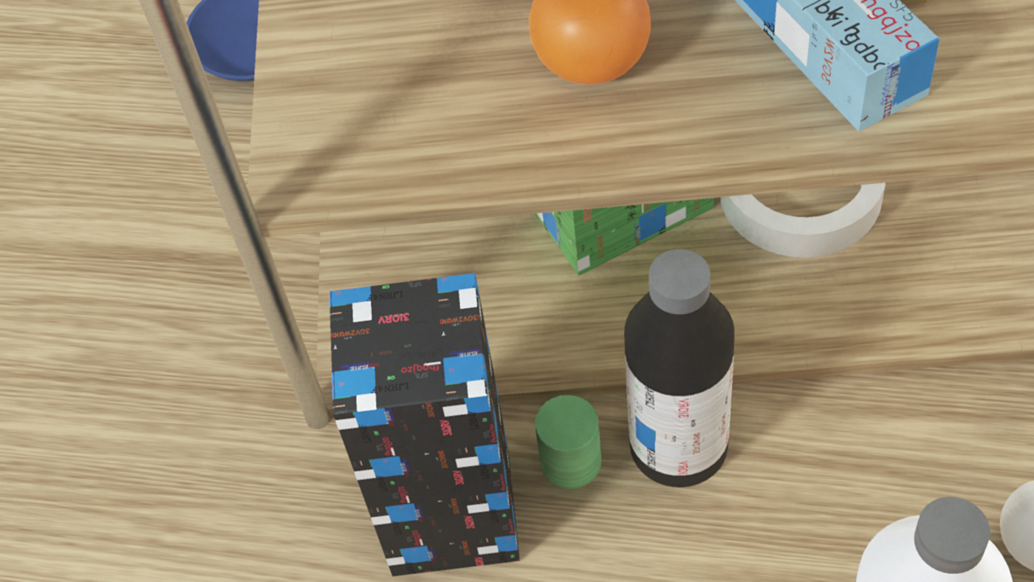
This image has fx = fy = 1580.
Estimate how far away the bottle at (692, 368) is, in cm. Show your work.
Physical size ≈ 5.5 cm
Edge pixels: (625, 368), (732, 368)
Size in pixels = 732 - 625 = 107 px
Distance = focal length × physical size / size in pixels = 1580 × 5.5 / 107 = 81.2 cm
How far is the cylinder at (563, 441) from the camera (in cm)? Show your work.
Physical size ≈ 3.4 cm
Edge pixels: (537, 445), (599, 438)
Size in pixels = √((599 - 537)² + (445 - 438)²) = 62 px
Distance = focal length × physical size / size in pixels = 1580 × 3.4 / 62 = 86.6 cm
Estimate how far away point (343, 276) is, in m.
0.990
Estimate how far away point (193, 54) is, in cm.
67.6
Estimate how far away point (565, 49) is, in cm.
78.1
